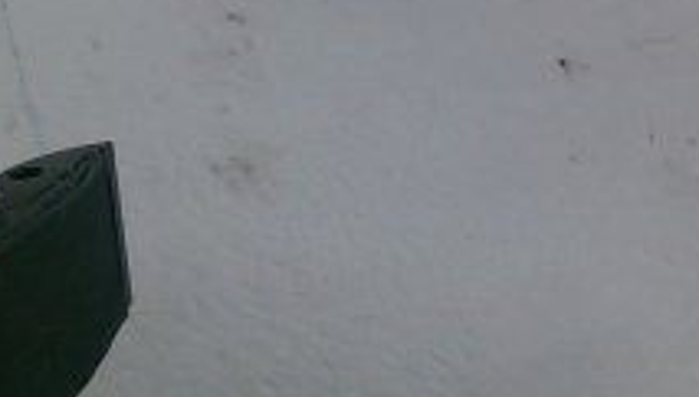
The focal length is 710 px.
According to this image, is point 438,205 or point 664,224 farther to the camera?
point 664,224

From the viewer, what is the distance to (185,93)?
19.4cm

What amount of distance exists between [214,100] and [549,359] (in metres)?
0.111

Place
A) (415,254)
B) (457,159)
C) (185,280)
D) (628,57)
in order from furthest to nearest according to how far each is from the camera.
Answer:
(628,57) > (457,159) > (415,254) > (185,280)

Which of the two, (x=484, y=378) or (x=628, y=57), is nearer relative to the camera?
(x=484, y=378)

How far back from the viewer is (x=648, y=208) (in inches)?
8.59

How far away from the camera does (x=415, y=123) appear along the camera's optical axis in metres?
0.211

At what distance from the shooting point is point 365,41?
0.737 ft

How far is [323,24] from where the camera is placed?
0.224m

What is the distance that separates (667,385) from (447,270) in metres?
0.065

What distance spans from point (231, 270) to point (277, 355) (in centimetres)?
2.3

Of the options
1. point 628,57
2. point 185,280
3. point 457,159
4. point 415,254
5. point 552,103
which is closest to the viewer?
point 185,280

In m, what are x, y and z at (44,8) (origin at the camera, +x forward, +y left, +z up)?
(0.196, 0.083, 0.052)

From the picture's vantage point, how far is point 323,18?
225 millimetres

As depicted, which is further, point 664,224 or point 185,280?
point 664,224

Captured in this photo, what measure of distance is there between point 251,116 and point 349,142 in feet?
0.092

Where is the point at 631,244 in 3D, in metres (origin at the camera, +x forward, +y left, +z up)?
(0.208, -0.084, -0.014)

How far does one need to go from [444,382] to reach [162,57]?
114 millimetres

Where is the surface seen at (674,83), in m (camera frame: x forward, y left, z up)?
(0.260, -0.123, 0.043)

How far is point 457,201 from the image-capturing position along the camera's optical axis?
199 mm

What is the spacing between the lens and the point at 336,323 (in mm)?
169

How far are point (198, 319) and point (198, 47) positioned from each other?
82mm

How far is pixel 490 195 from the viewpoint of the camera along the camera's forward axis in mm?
203
